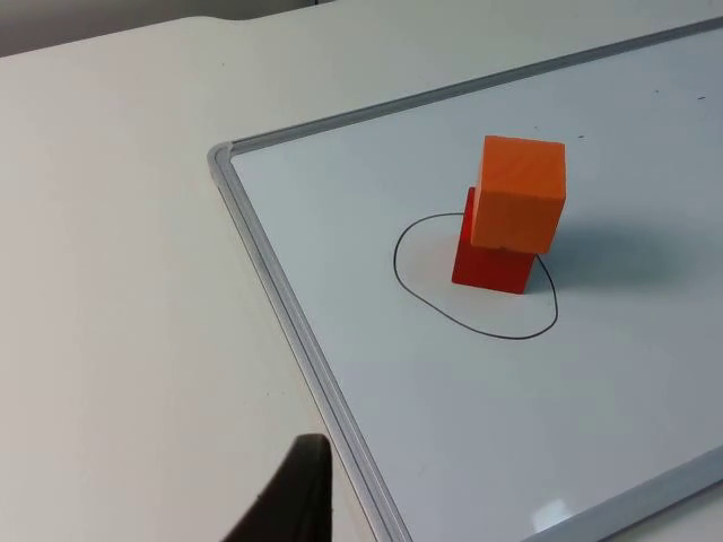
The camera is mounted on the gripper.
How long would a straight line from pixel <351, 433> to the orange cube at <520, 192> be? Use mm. 176
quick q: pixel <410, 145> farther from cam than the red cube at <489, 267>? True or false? True
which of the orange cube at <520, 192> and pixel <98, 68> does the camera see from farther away pixel <98, 68>
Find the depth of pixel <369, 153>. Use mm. 587
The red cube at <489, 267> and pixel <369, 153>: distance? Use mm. 172
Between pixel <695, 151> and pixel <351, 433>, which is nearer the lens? pixel <351, 433>
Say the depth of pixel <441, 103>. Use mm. 632
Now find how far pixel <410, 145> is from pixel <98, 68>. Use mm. 316
